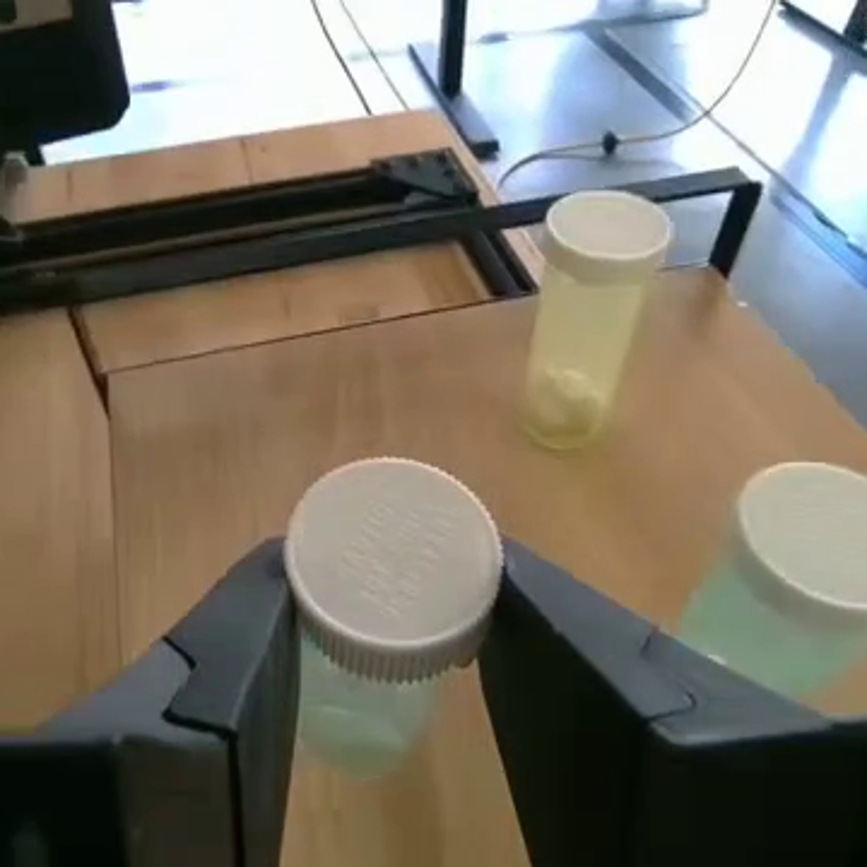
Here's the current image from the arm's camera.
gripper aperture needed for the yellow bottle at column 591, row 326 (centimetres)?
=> ~2.4 cm.
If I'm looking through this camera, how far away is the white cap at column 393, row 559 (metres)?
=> ~0.094 m.
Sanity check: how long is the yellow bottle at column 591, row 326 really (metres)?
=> ~0.066 m.
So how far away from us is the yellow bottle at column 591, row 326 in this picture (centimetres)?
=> ~18.0 cm.
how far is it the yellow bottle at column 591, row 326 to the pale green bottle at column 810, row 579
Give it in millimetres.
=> ~83 mm.
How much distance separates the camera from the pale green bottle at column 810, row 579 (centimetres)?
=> ~11.1 cm.
